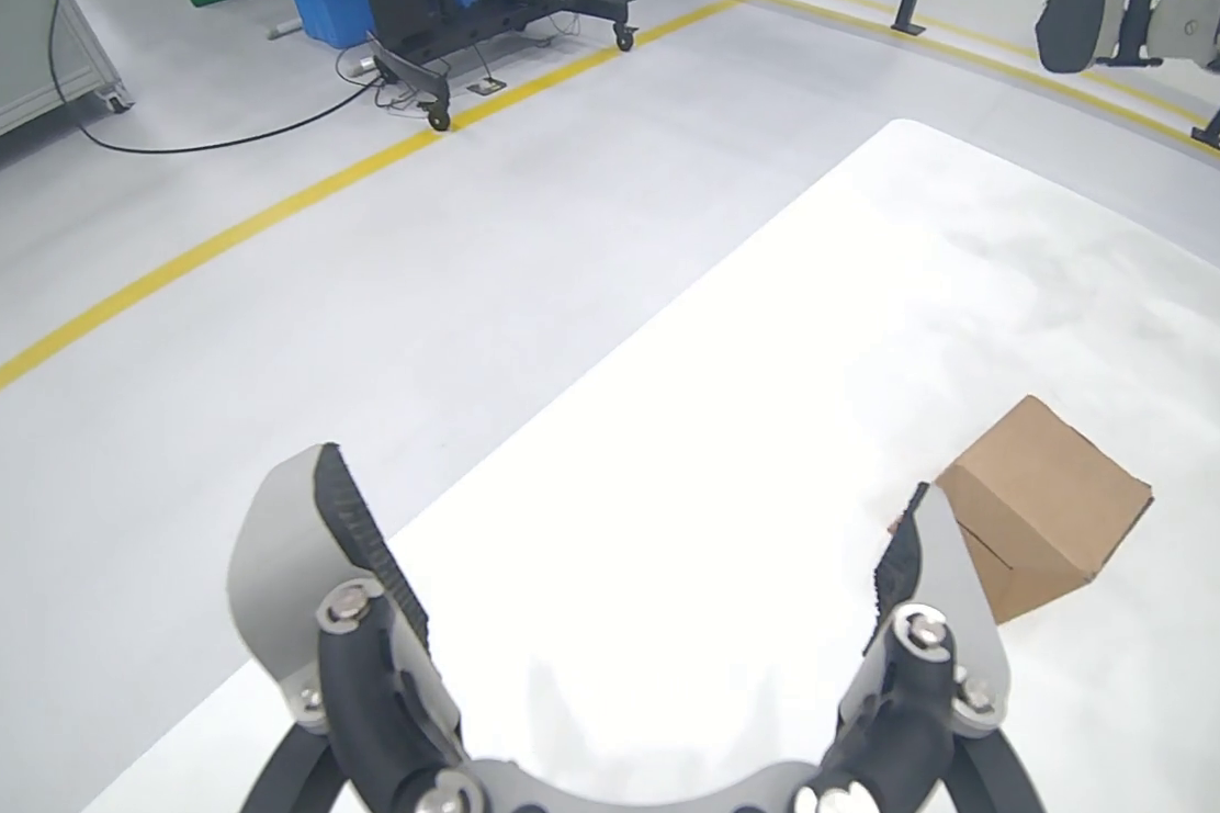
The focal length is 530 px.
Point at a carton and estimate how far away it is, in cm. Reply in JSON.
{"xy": [1045, 501], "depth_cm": 26.0}
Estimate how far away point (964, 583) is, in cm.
9.3
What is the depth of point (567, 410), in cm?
36.8
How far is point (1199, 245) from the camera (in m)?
1.605
